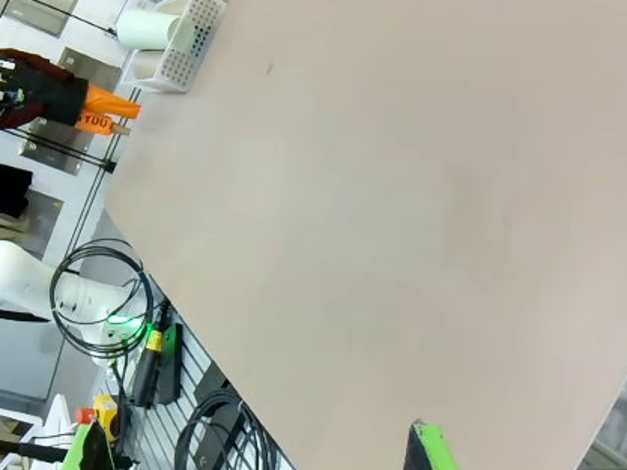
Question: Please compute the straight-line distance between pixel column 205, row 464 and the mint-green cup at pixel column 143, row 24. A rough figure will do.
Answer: About 0.80 meters

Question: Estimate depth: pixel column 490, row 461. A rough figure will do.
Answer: About 0.31 meters

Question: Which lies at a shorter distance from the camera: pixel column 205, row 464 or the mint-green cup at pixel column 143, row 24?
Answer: Pixel column 205, row 464

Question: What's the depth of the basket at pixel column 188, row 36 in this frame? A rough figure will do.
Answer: About 0.95 meters

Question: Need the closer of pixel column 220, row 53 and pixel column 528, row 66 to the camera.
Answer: Pixel column 528, row 66

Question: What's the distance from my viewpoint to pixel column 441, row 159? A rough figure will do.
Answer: About 0.44 meters

